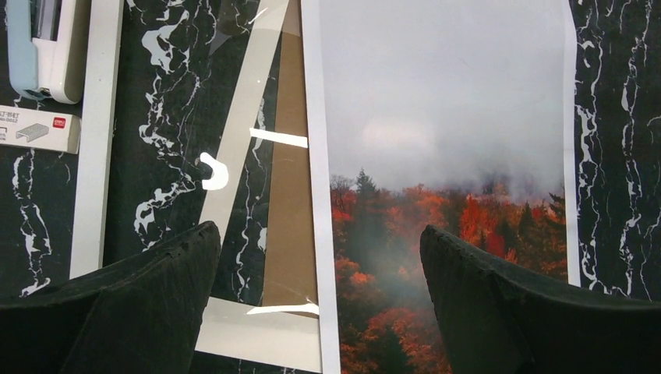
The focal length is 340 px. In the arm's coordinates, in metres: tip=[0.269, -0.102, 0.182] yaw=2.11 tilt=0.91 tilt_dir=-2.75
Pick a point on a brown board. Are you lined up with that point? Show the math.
Brown board: at (290, 195)
Where the gripper would land, going straight down: (288, 211)
Error right in the picture ≈ 0.001 m
Error up in the picture ≈ 0.016 m
Picture right, in the arm's axes = (cos(yaw), sin(yaw)) = (cos(2.11), sin(2.11)) = (-0.513, 0.858)
Picture up, in the arm's axes = (-sin(yaw), cos(yaw)) = (-0.858, -0.513)
Move = error right · picture right + error up · picture up = 0.001 · (-0.513, 0.858) + 0.016 · (-0.858, -0.513) = (-0.014, -0.007) m
Target = tip + move = (0.269, -0.102) + (-0.014, -0.007) = (0.255, -0.109) m
Length of the move = √((-0.014)² + (-0.007)²) = 0.016 m
Lined up (within 0.02 m)? 0.016 < 0.02, so yes
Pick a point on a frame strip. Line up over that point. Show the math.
Frame strip: at (97, 140)
Where the gripper would land, going straight down: (288, 211)
Error right in the picture ≈ -0.158 m
Error up in the picture ≈ 0.059 m
Picture right, in the arm's axes = (cos(yaw), sin(yaw)) = (cos(2.11), sin(2.11)) = (-0.513, 0.858)
Picture up, in the arm's axes = (-sin(yaw), cos(yaw)) = (-0.858, -0.513)
Move = error right · picture right + error up · picture up = -0.158 · (-0.513, 0.858) + 0.059 · (-0.858, -0.513) = (0.030, -0.166) m
Target = tip + move = (0.269, -0.102) + (0.030, -0.166) = (0.299, -0.268) m
Length of the move = √(0.030² + (-0.166)²) = 0.169 m
Lined up already (within 0.02 m)? 0.169 ≥ 0.02, so no
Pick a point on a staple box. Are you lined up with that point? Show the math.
Staple box: at (35, 128)
Where the gripper would land, going straight down: (288, 211)
Error right in the picture ≈ -0.202 m
Error up in the picture ≈ 0.067 m
Picture right, in the arm's axes = (cos(yaw), sin(yaw)) = (cos(2.11), sin(2.11)) = (-0.513, 0.858)
Picture up, in the arm's axes = (-sin(yaw), cos(yaw)) = (-0.858, -0.513)
Move = error right · picture right + error up · picture up = -0.202 · (-0.513, 0.858) + 0.067 · (-0.858, -0.513) = (0.046, -0.208) m
Target = tip + move = (0.269, -0.102) + (0.046, -0.208) = (0.315, -0.310) m
Length of the move = √(0.046² + (-0.208)²) = 0.213 m
Lined up (within 0.02 m)? 0.213 ≥ 0.02, so no
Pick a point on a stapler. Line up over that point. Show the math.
Stapler: at (51, 47)
Where the gripper would land, going straight down: (288, 211)
Error right in the picture ≈ -0.186 m
Error up in the picture ≈ 0.129 m
Picture right, in the arm's axes = (cos(yaw), sin(yaw)) = (cos(2.11), sin(2.11)) = (-0.513, 0.858)
Picture up, in the arm's axes = (-sin(yaw), cos(yaw)) = (-0.858, -0.513)
Move = error right · picture right + error up · picture up = -0.186 · (-0.513, 0.858) + 0.129 · (-0.858, -0.513) = (-0.015, -0.226) m
Target = tip + move = (0.269, -0.102) + (-0.015, -0.226) = (0.254, -0.328) m
Length of the move = √((-0.015)² + (-0.226)²) = 0.226 m
Lined up already (within 0.02 m)? 0.226 ≥ 0.02, so no
